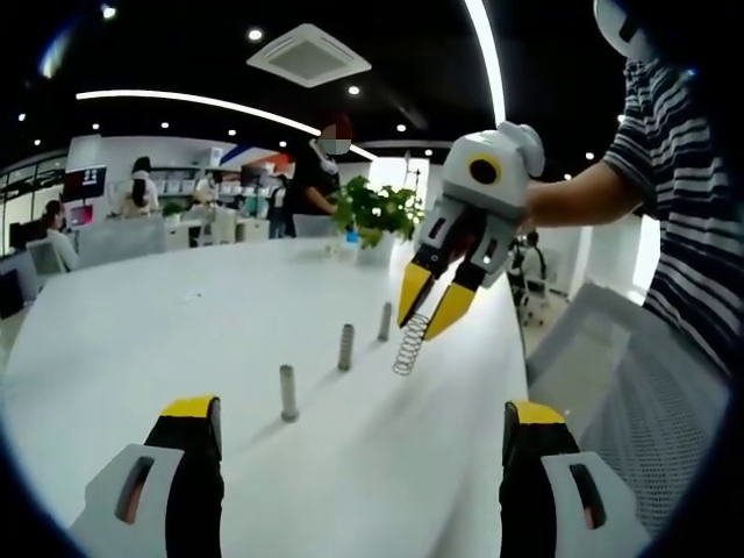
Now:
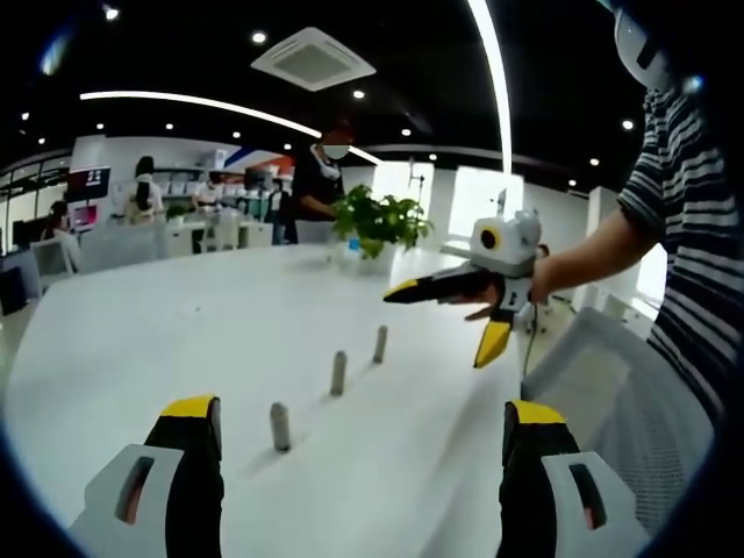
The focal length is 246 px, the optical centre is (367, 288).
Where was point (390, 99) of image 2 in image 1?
[385, 95]
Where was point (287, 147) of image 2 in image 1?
[283, 144]
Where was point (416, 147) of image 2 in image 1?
[412, 142]
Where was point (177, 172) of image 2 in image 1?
[173, 171]
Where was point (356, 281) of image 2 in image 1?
[356, 269]
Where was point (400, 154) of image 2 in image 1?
[395, 149]
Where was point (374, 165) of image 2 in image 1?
[370, 161]
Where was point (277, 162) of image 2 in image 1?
[272, 159]
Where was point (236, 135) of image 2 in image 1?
[232, 133]
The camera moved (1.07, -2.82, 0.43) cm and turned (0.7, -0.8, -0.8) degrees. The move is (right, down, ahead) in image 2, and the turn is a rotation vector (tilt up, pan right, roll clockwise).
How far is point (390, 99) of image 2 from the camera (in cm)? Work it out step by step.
In image 1: (385, 95)
Lens distortion: too large to triangulate
Estimated depth ≈ 300.7 cm
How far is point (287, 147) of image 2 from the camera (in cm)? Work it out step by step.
In image 1: (283, 144)
Lens distortion: too large to triangulate
Estimated depth ≈ 449.3 cm
